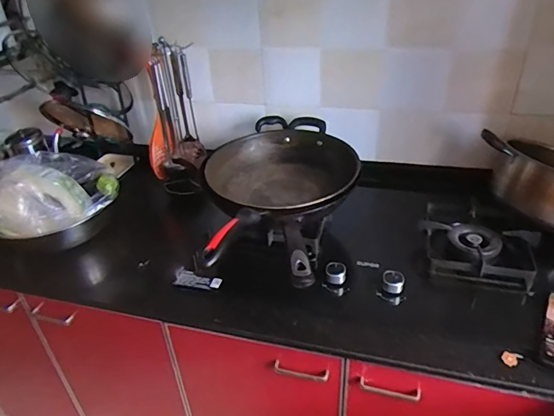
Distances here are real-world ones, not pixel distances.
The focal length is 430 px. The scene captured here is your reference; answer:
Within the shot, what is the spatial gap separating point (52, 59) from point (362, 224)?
972 millimetres

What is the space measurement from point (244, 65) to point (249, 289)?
0.660 m

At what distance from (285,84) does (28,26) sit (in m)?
0.664

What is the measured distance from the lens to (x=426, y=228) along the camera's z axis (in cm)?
92.9

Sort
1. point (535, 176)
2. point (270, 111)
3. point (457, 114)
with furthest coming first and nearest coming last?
point (270, 111)
point (457, 114)
point (535, 176)

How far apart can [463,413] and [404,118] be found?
2.628 feet

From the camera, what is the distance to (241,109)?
1318mm

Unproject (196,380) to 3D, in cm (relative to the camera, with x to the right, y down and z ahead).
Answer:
(-24.7, 52.4, 130.4)

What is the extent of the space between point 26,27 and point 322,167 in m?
0.802

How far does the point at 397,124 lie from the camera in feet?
3.766

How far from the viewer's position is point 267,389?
1282 mm

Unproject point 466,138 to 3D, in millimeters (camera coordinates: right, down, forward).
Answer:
(481, -177, 1097)

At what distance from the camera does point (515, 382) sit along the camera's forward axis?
26.58 inches

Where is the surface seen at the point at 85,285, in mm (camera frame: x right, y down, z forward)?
(-479, 192, 1052)

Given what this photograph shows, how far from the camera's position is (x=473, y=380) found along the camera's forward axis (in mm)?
686

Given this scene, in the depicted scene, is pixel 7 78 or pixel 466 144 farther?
pixel 7 78

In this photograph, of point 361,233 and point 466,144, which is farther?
point 361,233

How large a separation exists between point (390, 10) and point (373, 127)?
29.7 cm

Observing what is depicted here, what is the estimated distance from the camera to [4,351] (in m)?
1.276

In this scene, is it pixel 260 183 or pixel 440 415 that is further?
pixel 440 415

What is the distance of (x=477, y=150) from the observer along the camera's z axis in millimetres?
1097

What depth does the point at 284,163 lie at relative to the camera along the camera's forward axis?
1092 mm

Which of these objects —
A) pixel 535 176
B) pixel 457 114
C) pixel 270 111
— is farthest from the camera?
pixel 270 111
